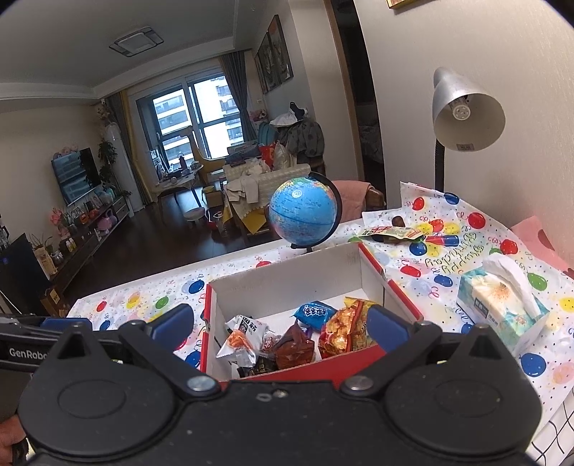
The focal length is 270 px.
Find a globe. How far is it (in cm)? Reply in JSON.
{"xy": [303, 215], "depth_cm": 49.3}
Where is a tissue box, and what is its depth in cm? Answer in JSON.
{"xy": [502, 308], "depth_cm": 28.1}
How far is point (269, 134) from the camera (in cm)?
337.5
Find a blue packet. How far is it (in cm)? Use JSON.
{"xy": [316, 312], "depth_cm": 42.8}
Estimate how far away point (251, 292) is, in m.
0.475
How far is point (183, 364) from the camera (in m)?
0.062
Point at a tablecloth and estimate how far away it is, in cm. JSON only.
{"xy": [502, 229], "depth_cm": 44.6}
